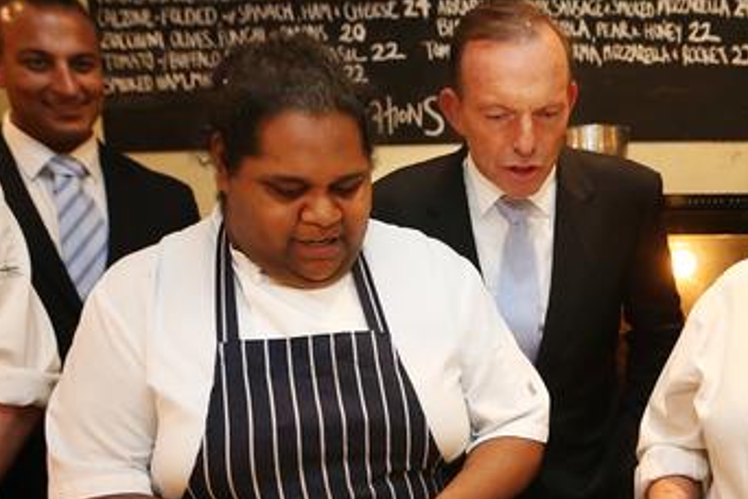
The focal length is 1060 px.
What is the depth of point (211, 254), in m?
1.160
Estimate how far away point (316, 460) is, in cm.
110.4
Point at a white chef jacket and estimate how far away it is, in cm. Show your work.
Location: (173, 357)
Edge pixels: (60, 384), (501, 327)
Size in pixels = sqrt((501 - 60)^2 + (384 - 327)^2) = 445 px
True size ≈ 47.5 cm
Distance = focal length * true size / size in pixels = 1060 * 47.5 / 445 = 113.1 cm
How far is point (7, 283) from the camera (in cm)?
115.3
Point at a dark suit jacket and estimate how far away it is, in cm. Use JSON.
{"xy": [22, 489], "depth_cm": 164.4}
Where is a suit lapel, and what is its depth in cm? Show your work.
Location: (567, 248)
Edge pixels: (543, 360), (574, 154)
Size in pixels = sqrt((574 - 543)^2 + (360 - 154)^2) = 208 px
True size ≈ 31.0 cm
Distance = focal length * true size / size in pixels = 1060 * 31.0 / 208 = 158.0 cm
